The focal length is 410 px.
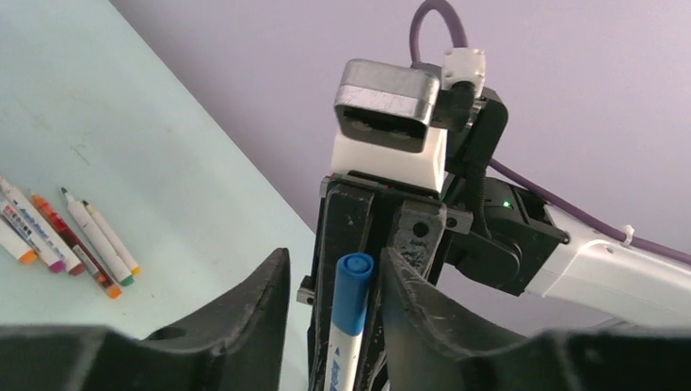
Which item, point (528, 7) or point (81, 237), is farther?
point (528, 7)

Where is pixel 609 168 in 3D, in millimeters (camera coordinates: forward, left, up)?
(586, -382, 39)

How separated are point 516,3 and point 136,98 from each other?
0.515 m

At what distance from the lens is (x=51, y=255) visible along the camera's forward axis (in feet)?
1.093

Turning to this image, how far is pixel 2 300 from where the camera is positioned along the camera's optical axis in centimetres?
29.8

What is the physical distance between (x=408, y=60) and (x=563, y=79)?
0.214 meters

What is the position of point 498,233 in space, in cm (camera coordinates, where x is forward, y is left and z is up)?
(27.4, -10.4, -2.6)

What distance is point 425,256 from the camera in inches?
7.55

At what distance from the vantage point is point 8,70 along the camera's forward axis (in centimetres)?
41.0

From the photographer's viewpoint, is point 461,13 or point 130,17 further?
point 130,17

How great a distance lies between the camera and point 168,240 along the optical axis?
1.462 feet

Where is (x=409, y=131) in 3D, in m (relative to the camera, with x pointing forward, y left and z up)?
(0.179, -0.028, 0.028)

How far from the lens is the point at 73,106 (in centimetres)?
44.6

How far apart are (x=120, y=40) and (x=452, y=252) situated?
554 mm

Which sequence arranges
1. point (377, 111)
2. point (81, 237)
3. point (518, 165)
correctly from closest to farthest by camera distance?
point (377, 111)
point (81, 237)
point (518, 165)

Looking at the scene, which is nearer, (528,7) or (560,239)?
(560,239)

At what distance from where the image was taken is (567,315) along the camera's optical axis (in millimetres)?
684

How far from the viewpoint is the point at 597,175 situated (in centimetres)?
59.4

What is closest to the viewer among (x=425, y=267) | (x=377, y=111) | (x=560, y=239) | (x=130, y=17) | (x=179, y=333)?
(x=179, y=333)

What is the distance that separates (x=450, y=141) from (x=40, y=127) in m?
0.400

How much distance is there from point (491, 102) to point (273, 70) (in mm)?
460

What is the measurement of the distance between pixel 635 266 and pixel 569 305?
45.2 centimetres

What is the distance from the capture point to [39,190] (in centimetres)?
36.5
